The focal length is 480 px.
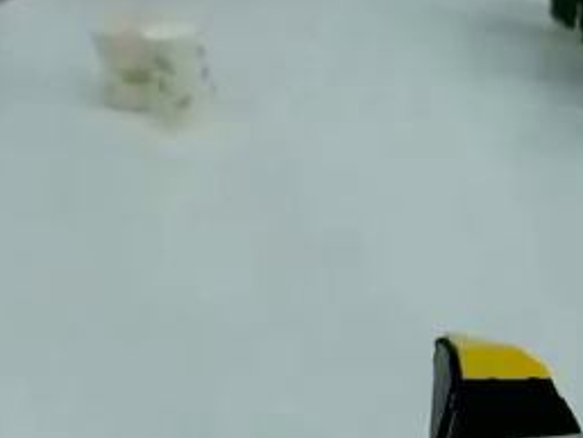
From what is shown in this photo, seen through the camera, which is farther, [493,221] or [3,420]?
[493,221]

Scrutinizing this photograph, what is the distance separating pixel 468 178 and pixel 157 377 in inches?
9.82

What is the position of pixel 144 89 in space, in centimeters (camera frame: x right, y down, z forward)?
(-12.9, -11.4, 39.9)

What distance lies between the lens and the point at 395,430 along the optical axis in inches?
8.21

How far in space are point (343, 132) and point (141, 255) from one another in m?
0.191

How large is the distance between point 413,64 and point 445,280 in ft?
0.936

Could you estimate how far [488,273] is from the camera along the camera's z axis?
27.5 cm

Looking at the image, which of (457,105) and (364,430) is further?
(457,105)

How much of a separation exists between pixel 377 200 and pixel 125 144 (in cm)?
21.3

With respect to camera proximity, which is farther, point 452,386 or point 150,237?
point 150,237

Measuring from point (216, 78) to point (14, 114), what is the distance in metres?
0.218

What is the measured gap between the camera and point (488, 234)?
298 millimetres

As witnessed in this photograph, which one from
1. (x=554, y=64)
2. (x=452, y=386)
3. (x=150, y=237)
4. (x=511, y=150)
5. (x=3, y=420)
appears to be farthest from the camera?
(x=554, y=64)

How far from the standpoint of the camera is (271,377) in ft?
0.759

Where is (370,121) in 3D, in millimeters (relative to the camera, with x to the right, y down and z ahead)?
(69, -80, 401)

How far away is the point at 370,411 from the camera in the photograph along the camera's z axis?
0.709ft

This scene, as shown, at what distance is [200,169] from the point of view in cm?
35.9

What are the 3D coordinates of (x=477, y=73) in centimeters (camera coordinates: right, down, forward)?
(20.1, -13.8, 46.2)

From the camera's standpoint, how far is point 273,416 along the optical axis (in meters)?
0.215

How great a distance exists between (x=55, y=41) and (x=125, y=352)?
1.766ft

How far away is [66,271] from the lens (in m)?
0.279

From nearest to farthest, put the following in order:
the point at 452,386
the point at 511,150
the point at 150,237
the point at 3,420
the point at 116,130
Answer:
the point at 452,386 → the point at 3,420 → the point at 150,237 → the point at 511,150 → the point at 116,130

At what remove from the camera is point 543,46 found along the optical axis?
51.4cm
